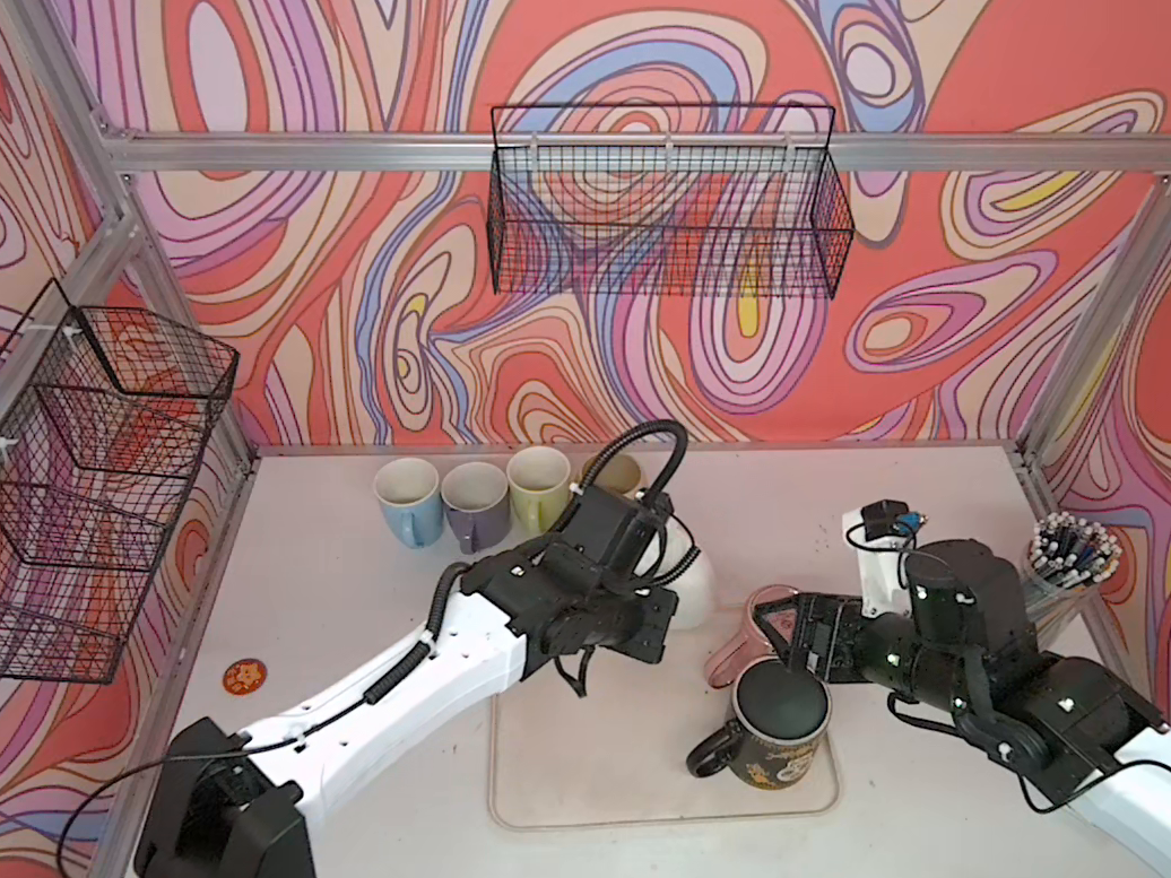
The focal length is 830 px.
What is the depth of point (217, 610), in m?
1.06
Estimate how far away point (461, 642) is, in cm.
53.2
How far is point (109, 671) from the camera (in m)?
0.69
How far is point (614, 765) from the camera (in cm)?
91.6
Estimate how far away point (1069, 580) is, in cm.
88.4
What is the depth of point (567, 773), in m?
0.91
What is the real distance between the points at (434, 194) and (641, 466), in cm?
41.9
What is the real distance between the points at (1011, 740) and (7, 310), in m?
0.92
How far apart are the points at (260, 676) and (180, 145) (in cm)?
60.3
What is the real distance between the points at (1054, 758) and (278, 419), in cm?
108.8
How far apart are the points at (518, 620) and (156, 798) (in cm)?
23.0
